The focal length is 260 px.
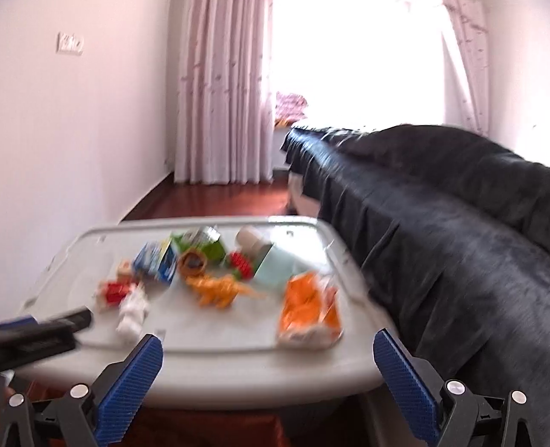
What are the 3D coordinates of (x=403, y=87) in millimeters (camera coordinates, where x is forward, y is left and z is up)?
(2148, -1267, 1411)

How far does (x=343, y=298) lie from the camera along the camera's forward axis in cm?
39.6

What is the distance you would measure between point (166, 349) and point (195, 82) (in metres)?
2.017

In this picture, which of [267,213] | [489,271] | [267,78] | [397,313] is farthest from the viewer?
[267,78]

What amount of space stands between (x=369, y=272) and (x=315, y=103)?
2.167m

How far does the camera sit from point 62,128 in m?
0.694

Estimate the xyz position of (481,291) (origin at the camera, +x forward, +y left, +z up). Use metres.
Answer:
(0.212, -0.224, -0.063)

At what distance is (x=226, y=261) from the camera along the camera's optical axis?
462 mm

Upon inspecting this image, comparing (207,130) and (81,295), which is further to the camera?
(207,130)

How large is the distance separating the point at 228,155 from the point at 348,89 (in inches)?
50.56

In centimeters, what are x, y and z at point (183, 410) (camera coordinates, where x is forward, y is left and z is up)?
(23.8, 11.0, -21.6)

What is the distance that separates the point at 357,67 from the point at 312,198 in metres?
1.963

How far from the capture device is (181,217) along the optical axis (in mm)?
1548

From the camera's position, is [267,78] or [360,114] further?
[360,114]

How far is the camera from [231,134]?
1.984 metres

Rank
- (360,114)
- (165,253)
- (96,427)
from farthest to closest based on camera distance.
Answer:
1. (360,114)
2. (165,253)
3. (96,427)

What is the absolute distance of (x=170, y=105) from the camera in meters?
1.868

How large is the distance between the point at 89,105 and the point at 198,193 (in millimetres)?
1141

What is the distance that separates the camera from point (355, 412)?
0.485m

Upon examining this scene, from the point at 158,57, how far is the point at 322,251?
1913 mm

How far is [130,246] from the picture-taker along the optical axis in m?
0.514

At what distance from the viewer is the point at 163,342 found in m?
0.295
